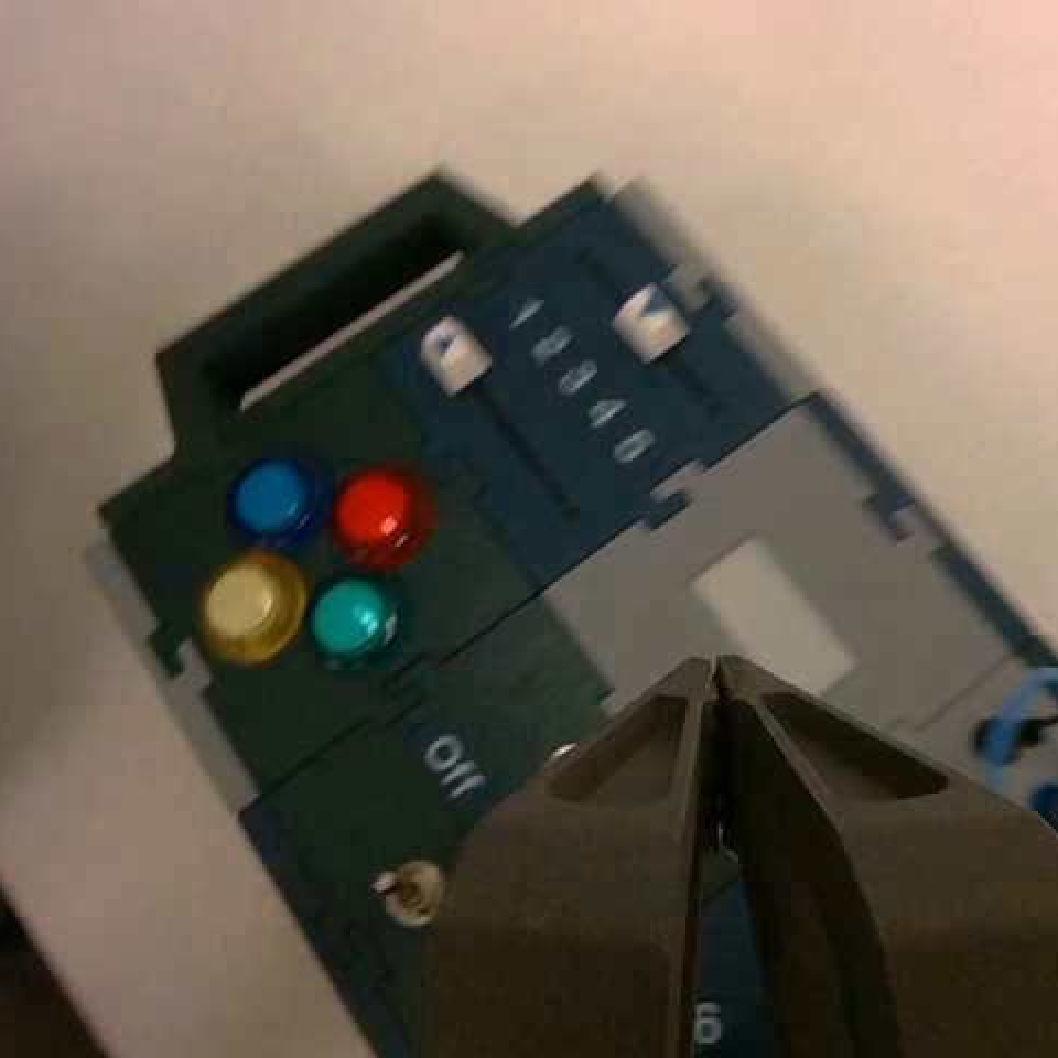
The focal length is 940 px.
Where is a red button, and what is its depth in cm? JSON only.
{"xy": [382, 514], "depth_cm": 28.2}
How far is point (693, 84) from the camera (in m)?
0.436
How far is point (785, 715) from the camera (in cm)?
11.3
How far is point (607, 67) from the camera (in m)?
0.442
